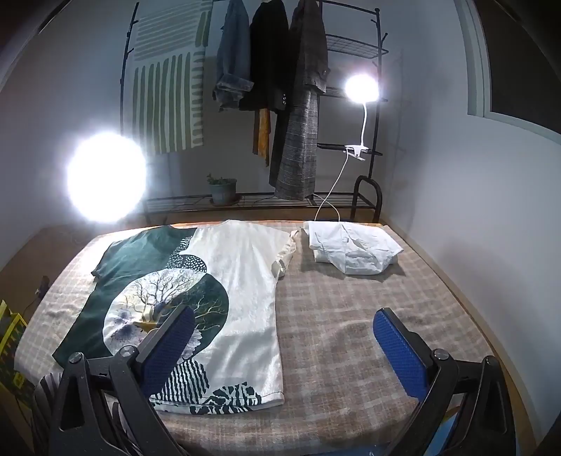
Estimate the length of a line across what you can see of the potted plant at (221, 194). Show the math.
Real size ≈ 14.6 cm
Opposite edges: (221, 177), (221, 205)
Apparent size = 205 - 177 = 28 px
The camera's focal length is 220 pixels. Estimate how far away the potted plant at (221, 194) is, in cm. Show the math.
Depth = focal length * real size / apparent size = 220 * 14.6 / 28 = 114.7 cm
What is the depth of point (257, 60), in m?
0.620
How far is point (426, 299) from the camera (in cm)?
42.6
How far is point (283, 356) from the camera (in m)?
0.313
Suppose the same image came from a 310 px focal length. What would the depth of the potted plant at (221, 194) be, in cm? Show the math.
Depth = focal length * real size / apparent size = 310 * 14.6 / 28 = 161.6 cm
